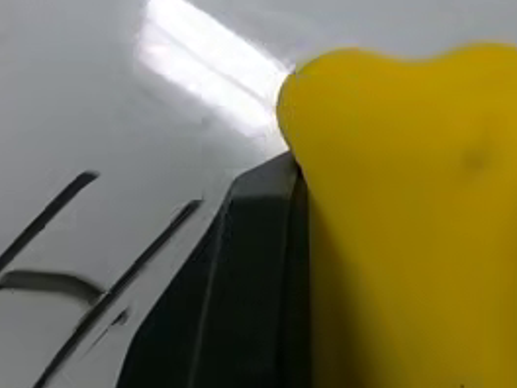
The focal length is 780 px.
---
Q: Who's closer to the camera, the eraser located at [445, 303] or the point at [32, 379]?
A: The eraser located at [445, 303] is nearer.
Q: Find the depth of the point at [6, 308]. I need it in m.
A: Maybe 0.130 m.
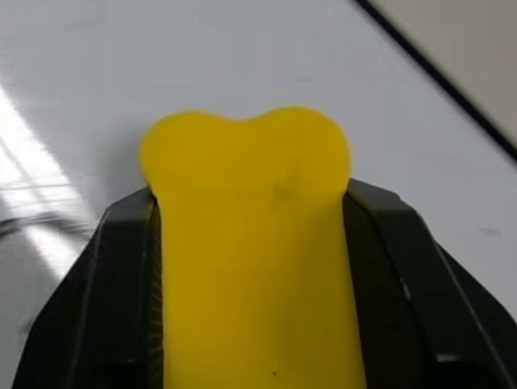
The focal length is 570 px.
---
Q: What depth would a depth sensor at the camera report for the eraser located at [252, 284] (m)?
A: Close to 0.085 m.
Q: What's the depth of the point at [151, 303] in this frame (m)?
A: It's about 0.068 m away.
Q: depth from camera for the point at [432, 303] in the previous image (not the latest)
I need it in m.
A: 0.087 m or so.
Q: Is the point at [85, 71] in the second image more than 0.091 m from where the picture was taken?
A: Yep
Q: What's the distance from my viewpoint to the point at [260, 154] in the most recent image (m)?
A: It's about 0.094 m away.
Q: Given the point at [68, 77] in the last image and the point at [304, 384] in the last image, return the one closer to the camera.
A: The point at [304, 384] in the last image is nearer.
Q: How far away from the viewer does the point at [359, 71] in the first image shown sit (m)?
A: About 0.096 m.
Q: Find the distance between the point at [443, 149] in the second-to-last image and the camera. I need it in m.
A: It's roughly 0.091 m from the lens.
